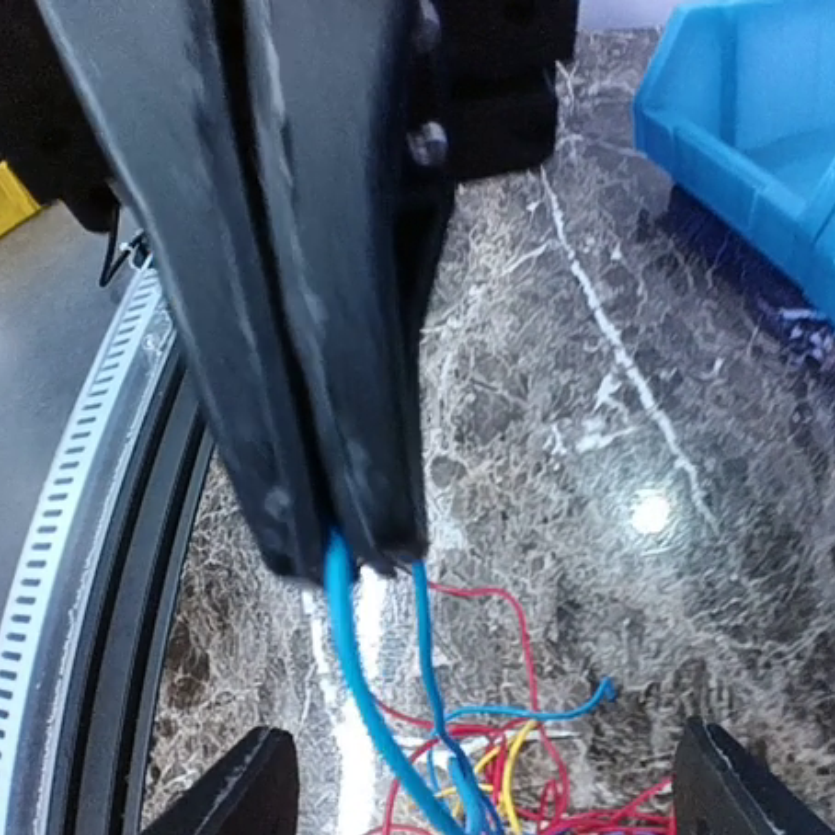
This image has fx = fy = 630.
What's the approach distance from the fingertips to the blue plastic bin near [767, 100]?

0.344 metres

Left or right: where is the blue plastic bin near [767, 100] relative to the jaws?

right

